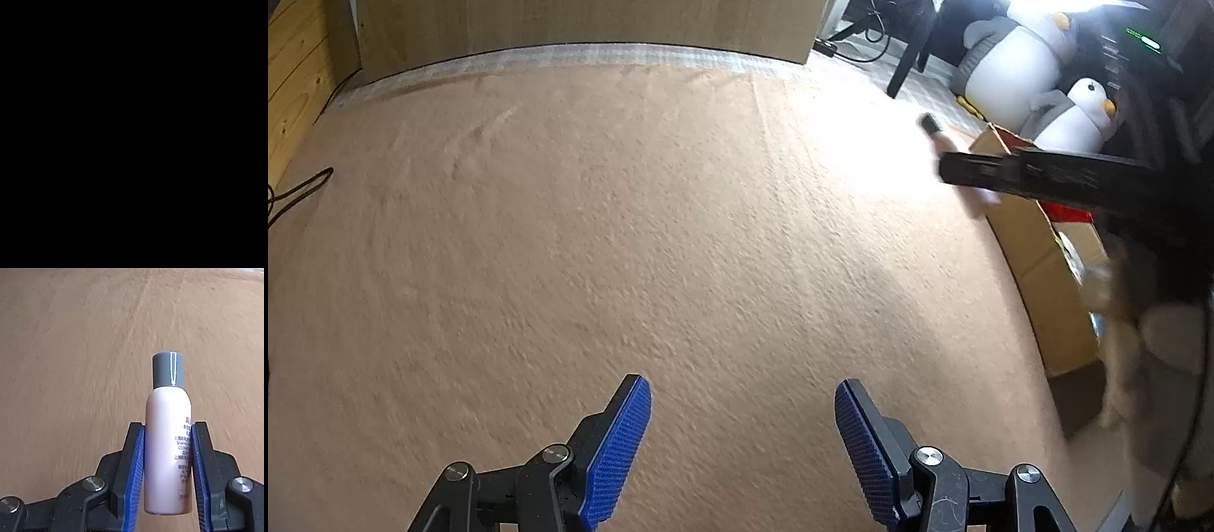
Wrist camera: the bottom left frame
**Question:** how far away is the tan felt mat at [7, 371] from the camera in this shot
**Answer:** The camera sees the tan felt mat at [7, 371] at a depth of 241 millimetres.

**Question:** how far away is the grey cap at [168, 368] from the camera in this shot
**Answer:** The camera sees the grey cap at [168, 368] at a depth of 121 millimetres.

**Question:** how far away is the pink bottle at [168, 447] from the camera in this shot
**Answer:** The camera sees the pink bottle at [168, 447] at a depth of 103 millimetres.

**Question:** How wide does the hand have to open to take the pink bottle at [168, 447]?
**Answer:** The real-world width of the pink bottle at [168, 447] is close to 18 millimetres.

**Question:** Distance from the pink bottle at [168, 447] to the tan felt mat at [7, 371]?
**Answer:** In the real scene, the tan felt mat at [7, 371] and the pink bottle at [168, 447] are separated by 210 millimetres, point to point.

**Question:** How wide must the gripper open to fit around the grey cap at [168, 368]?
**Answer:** The physical width of the grey cap at [168, 368] comes out to 14 millimetres.

